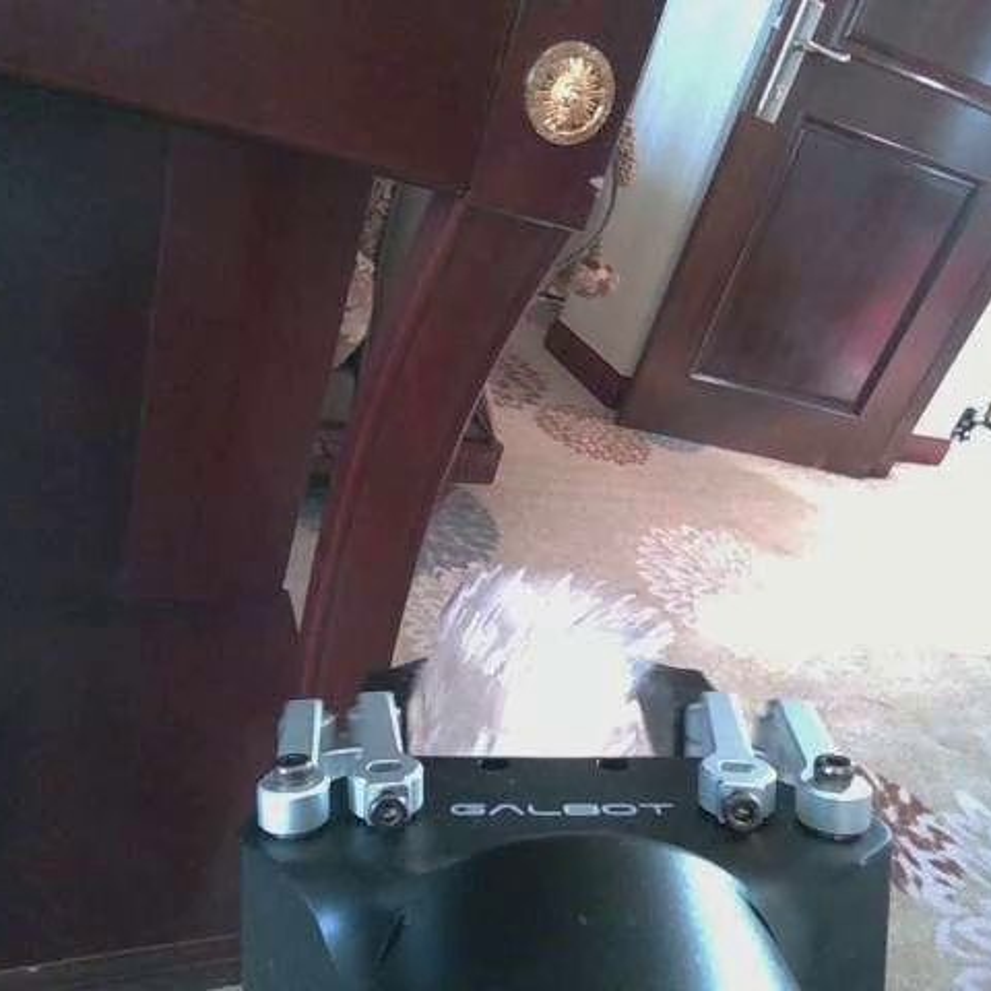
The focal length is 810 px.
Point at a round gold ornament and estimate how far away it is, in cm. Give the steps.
Location: (570, 91)
Endpoints: (523, 92), (614, 92)
Size in pixels = 614 − 523 = 91 px
True size ≈ 4.3 cm
Depth = focal length × true size ÷ size in pixels = 810 × 4.3 ÷ 91 = 38.3 cm
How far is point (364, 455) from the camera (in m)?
0.492
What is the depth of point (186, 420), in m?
0.785
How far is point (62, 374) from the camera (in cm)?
71.7
